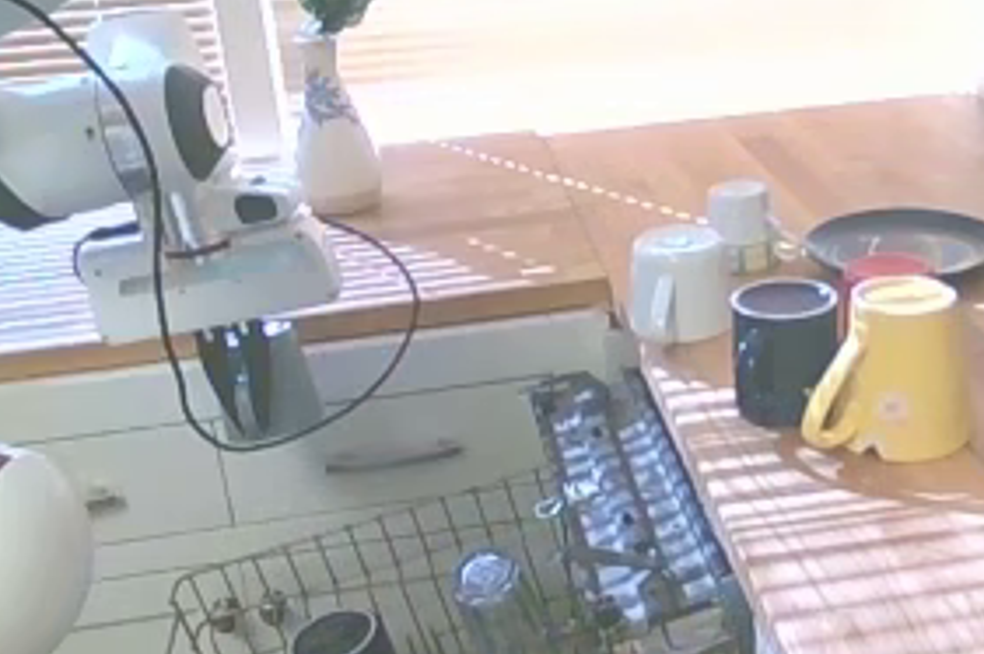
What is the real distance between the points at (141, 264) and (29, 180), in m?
0.162
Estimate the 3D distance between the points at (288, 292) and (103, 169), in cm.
19.8
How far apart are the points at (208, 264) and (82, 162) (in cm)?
17.2
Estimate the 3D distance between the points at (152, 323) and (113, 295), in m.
0.037
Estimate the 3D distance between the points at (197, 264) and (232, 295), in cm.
3.7
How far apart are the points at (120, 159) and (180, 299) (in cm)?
18.3
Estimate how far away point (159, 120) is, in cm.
96.1
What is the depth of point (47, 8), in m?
0.799
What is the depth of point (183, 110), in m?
0.971
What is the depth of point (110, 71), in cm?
97.5
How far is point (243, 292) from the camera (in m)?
1.121
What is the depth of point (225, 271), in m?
1.114
